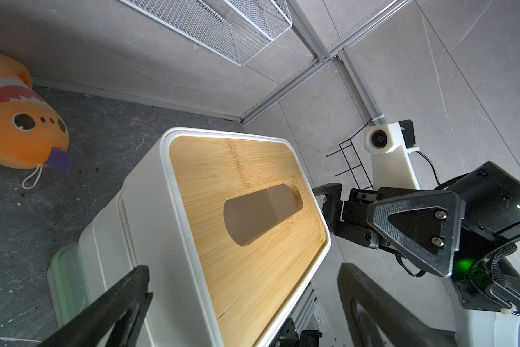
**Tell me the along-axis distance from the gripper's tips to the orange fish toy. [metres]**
0.197 m

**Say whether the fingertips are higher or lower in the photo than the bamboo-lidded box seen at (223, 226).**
lower

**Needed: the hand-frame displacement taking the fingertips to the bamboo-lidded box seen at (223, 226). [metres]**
0.013 m left / 0.007 m up / 0.026 m forward

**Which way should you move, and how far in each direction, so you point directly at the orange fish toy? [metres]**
0.313 m left / 0.005 m up

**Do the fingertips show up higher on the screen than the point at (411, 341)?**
yes

